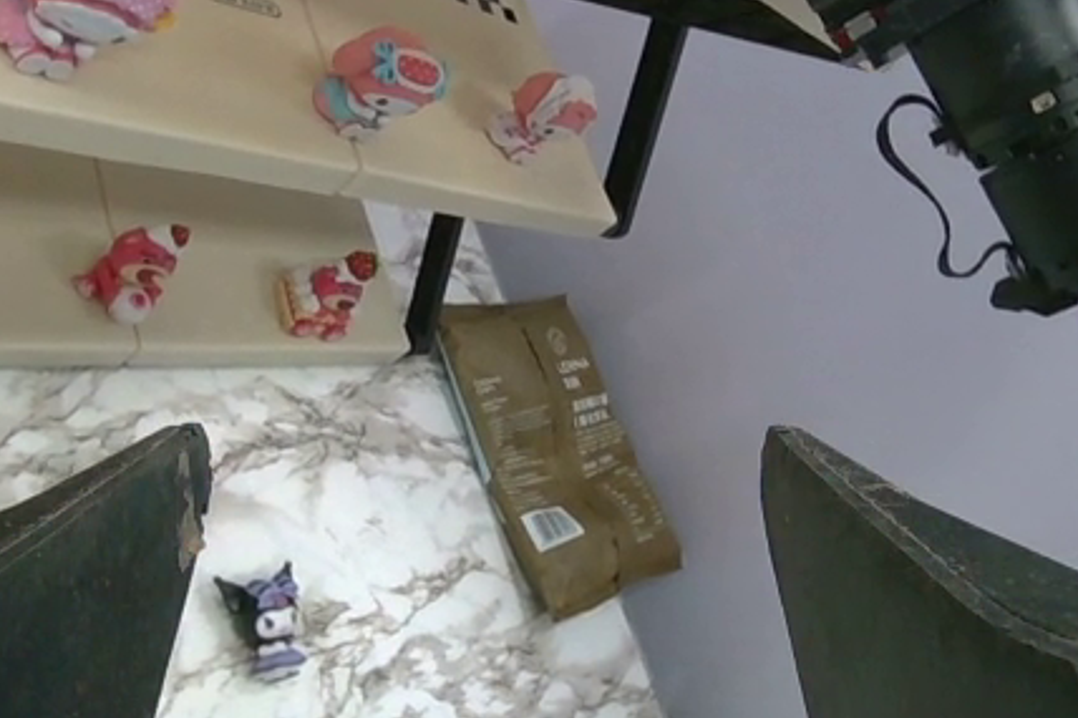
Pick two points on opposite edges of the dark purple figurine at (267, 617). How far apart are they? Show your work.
True size ≈ 5.9 cm
Opposite edges: (255, 580), (287, 676)
Size in the image = √((287 − 255)² + (676 − 580)²) = 101 px
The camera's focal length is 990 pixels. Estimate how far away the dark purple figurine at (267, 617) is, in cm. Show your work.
Depth = focal length × true size / size in the image = 990 × 5.9 / 101 = 57.8 cm
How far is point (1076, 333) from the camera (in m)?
0.718
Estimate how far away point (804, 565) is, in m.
0.126
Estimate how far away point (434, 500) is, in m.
0.753
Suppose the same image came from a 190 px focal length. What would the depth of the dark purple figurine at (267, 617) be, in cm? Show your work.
Depth = focal length × true size / size in the image = 190 × 5.9 / 101 = 11.1 cm
